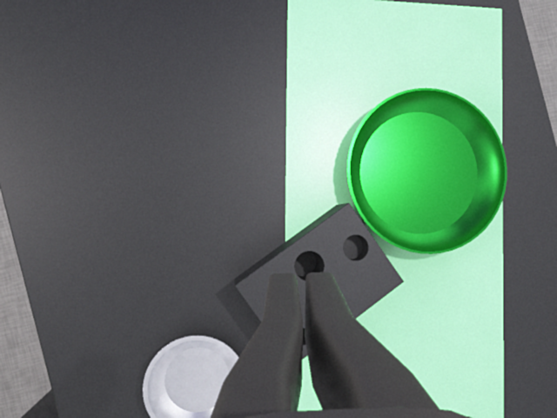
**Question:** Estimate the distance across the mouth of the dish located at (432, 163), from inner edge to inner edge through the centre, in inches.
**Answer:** 5.6

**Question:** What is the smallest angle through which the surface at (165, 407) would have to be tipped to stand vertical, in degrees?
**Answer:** 43

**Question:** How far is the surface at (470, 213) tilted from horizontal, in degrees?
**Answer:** 35

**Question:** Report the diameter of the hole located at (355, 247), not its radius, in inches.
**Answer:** 0.9

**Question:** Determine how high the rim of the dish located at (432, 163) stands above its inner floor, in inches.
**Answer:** 0.7

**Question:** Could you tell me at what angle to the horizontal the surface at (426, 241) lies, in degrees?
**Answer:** 41

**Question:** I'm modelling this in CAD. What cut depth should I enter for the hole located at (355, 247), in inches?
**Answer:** 0.7

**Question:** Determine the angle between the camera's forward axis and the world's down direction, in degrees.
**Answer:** 6

